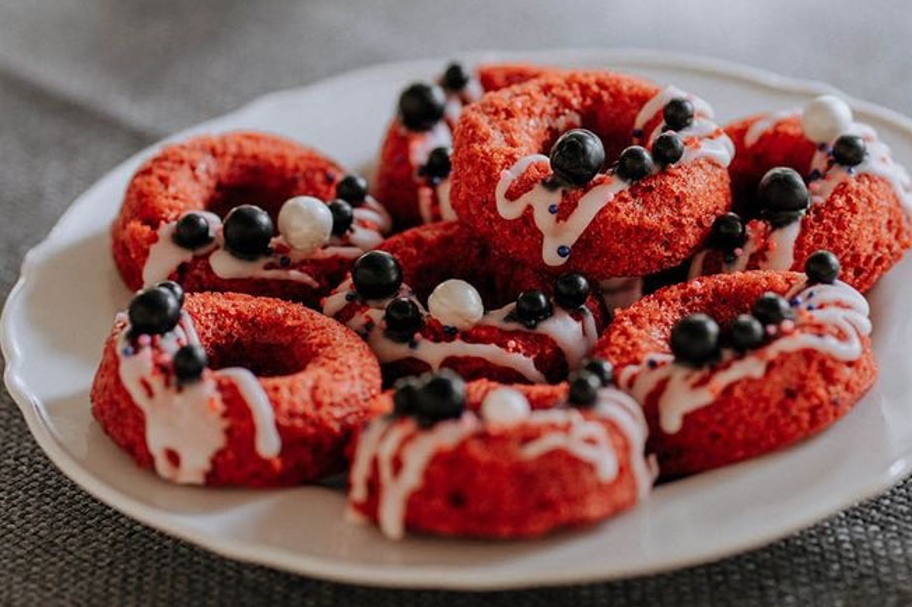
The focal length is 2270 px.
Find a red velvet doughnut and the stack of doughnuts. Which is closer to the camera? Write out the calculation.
Red velvet doughnut: at (242, 402), depth ≈ 53.7 cm
Stack of doughnuts: at (500, 298), depth ≈ 60.7 cm
Comparison: 53.7 < 60.7
Answer: red velvet doughnut
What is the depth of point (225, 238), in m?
0.607
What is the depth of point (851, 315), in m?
0.557
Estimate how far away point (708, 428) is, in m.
0.537
